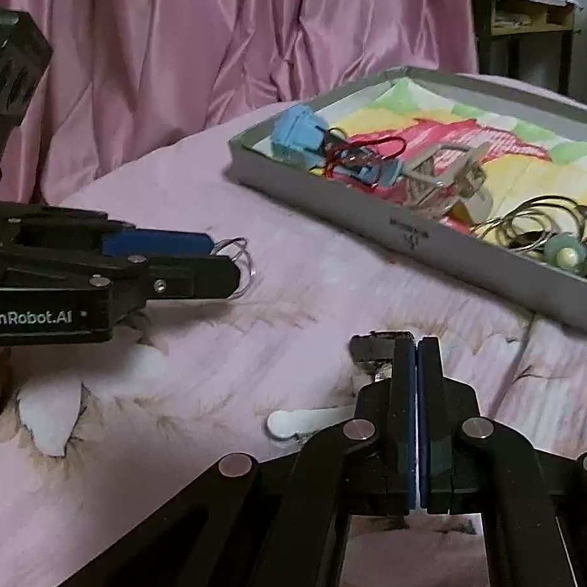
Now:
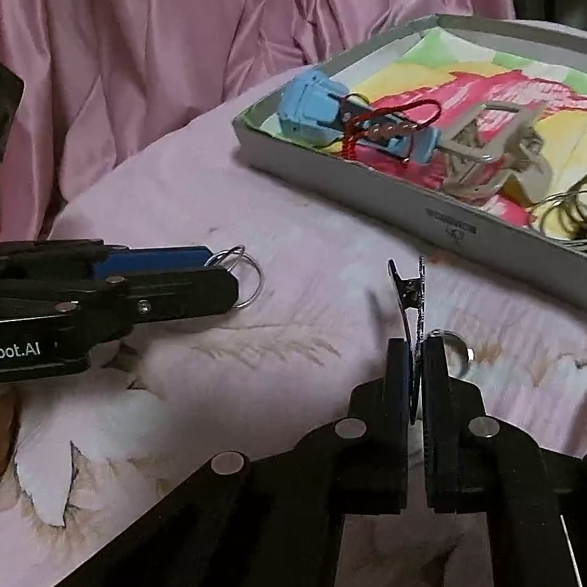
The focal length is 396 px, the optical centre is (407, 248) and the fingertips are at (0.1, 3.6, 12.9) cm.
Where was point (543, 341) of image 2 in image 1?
[480, 323]
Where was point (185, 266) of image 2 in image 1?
[193, 251]
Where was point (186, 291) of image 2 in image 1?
[196, 275]
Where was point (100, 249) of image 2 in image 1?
[111, 223]
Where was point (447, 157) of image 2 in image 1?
[407, 183]
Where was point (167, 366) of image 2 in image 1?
[170, 328]
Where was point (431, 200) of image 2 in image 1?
[394, 211]
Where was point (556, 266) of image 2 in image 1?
[492, 264]
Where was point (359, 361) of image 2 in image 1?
[333, 327]
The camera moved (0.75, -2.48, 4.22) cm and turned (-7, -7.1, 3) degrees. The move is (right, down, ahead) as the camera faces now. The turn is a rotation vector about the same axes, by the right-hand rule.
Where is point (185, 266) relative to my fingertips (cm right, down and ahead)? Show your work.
Match in image 1: (193, 251)
Lens distortion: large, but it mostly cancels out here
Corrected for the turn = (193, 251) rotated by (7, 7.1, -3) degrees = (251, 213)
Shift in x = 251 - 185 = 66 px
Pixels from centre = 251 - 407 = -156 px
Depth = (focal length × move right - pixels from centre × move ahead) / shift = (396 × 0.75 - (-156) × 4.22) / 66 = (297 - (-658.32)) / 66 = 955.32 / 66 = 14.5 cm
Right of the camera ≈ -9.2 cm
Down from the camera ≈ 0.7 cm
Offset = (right, down, depth) - fingertips = (-9.2, 0.7, 14.5) - (0.1, 3.6, 12.9) = (-9.3, -2.9, 1.6) cm
Between the fingers? no
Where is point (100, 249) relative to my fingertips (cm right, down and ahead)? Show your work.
Match in image 1: (111, 223)
Lens distortion: too large to triangulate
Depth by eye ≈ 13.8 cm
Right of the camera ≈ -13.8 cm
Down from the camera ≈ 0.0 cm
Offset = (right, down, depth) - fingertips = (-13.8, 0.0, 13.8) - (0.1, 3.6, 12.9) = (-13.9, -3.6, 0.9) cm
Between the fingers? no
